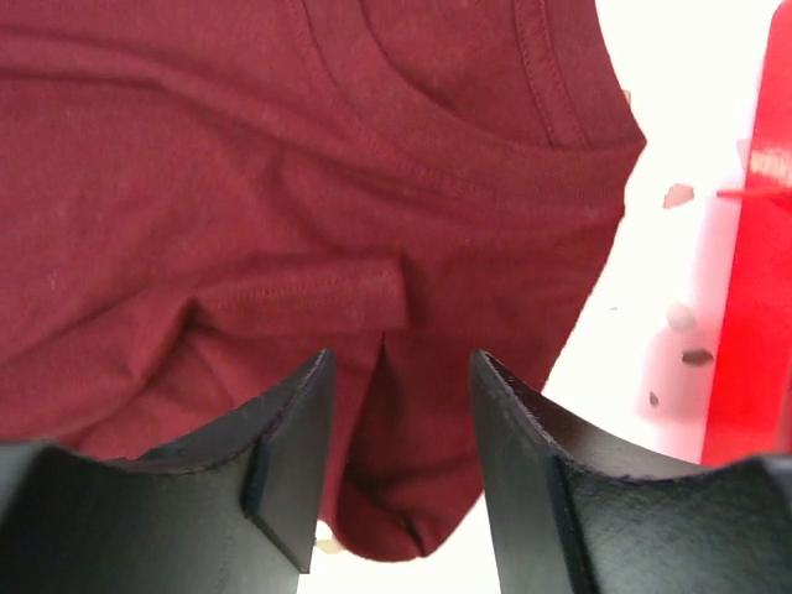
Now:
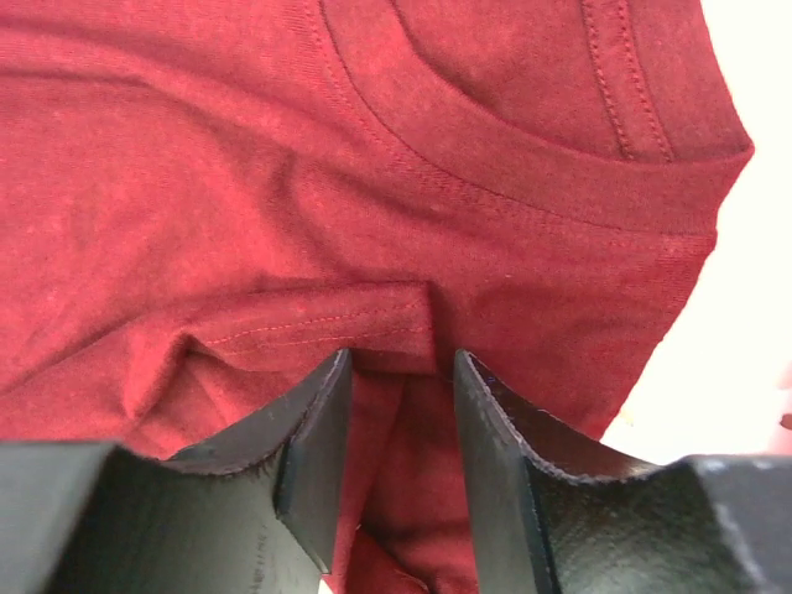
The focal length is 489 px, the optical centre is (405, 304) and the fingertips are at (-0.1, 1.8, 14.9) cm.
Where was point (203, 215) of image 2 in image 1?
[203, 201]
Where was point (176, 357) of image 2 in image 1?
[177, 327]
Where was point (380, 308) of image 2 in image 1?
[361, 276]
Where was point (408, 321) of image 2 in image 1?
[386, 285]
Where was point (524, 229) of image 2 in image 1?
[478, 205]
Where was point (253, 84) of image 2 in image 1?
[251, 89]
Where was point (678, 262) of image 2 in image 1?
[598, 227]
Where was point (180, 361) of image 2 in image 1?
[180, 331]
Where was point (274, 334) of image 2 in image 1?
[269, 301]
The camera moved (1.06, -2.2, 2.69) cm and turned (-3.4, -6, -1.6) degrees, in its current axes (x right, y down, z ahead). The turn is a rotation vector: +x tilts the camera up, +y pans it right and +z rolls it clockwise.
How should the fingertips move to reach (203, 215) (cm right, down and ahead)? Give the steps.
In image 1: (203, 201)
Lens distortion: small
With the camera's turn undone = (203, 201) rotated by (3.4, 6, 1.6) degrees = (261, 170)
Disparity in x = 261 - 203 = 58 px
Pixels from centre = 261 - 405 = -144 px
Depth = (focal length * move right - pixels from centre * move ahead) / disparity = (489 * 1.06 - (-144) * 2.69) / 58 = (518.34 - (-387.36)) / 58 = 905.7 / 58 = 15.6 cm
Right of the camera = (x - centre x) * depth / focal length = (203 - 405) * 15.6 / 489 = -6.4 cm
Down from the camera = (y - centre y) * depth / focal length = (215 - 304) * 15.6 / 489 = -2.8 cm
Offset = (right, down, depth) - fingertips = (-6.4, -2.8, 15.6) - (-0.1, 1.8, 14.9) = (-6.3, -4.6, 0.7) cm
Between the fingers? no
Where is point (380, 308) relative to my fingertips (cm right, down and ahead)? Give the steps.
In image 1: (361, 276)
Lens distortion: small
With the camera's turn undone = (361, 276) rotated by (3.4, 6, 1.6) degrees = (413, 246)
Disparity in y = 246 - 308 = -62 px
Pixels from centre = 246 - 304 = -58 px
Depth = (focal length * move down - pixels from centre * move ahead) / disparity = (489 * (-2.2) - (-58) * 2.69) / (-62) = (-1075.8 - (-156.02)) / (-62) = -919.78 / (-62) = 14.8 cm
Right of the camera = (x - centre x) * depth / focal length = (380 - 405) * 14.8 / 489 = -0.8 cm
Down from the camera = (y - centre y) * depth / focal length = (308 - 304) * 14.8 / 489 = 0.1 cm
Offset = (right, down, depth) - fingertips = (-0.8, 0.1, 14.8) - (-0.1, 1.8, 14.9) = (-0.7, -1.7, -0.1) cm
Between the fingers? maybe
